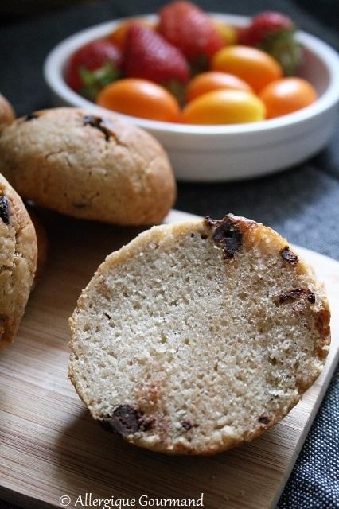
Q: How wide must the gripper open to fit around the chocolate chip near 128,421 in inches?
A: 0.4 inches.
Q: What distance separates the green strawberry stem near 284,50 from the chocolate chip near 128,421 in inches?
A: 10.2 inches.
Q: Measure the strawberry near 153,57 for me, longest side. Report lengths in inches.
A: 1.4 inches.
Q: Between the green strawberry stem near 284,50 and the chocolate chip near 128,421, which is at greater depth?
A: The green strawberry stem.
Q: longest dimension the chocolate chip near 128,421
Report lengths in inches.
A: 0.6 inches.
Q: camera to the strawberry near 153,57 distance pls
Report lengths in inches.
A: 17.9 inches.
